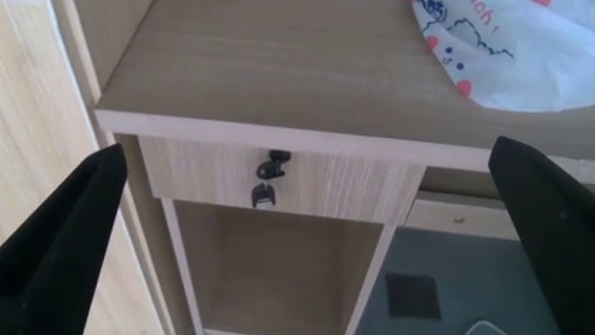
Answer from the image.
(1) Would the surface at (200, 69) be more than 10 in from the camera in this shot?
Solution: yes
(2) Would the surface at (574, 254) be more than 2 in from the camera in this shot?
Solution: yes
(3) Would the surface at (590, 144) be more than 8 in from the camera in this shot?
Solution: yes
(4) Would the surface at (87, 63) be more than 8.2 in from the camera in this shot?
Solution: yes
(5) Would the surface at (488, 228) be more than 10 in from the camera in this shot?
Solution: yes
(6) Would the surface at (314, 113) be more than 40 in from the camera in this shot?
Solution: no
